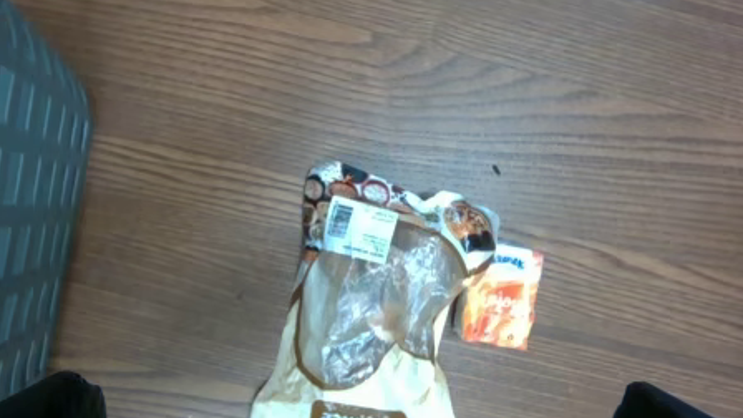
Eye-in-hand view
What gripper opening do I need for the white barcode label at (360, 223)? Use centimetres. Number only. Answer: 4.7
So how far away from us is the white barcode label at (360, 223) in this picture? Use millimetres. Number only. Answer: 379
